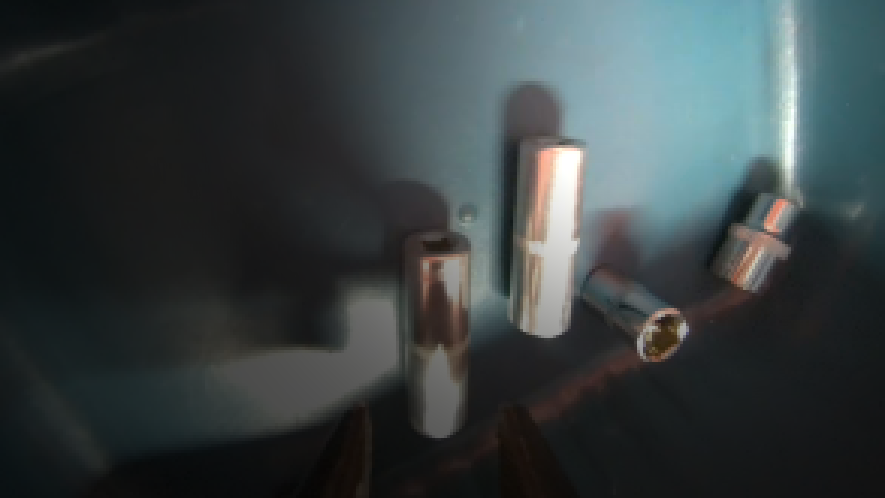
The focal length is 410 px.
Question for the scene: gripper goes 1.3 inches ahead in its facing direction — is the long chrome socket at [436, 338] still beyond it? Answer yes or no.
No
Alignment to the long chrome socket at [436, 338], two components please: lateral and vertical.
0.0 inches to the right / 0.5 inches up
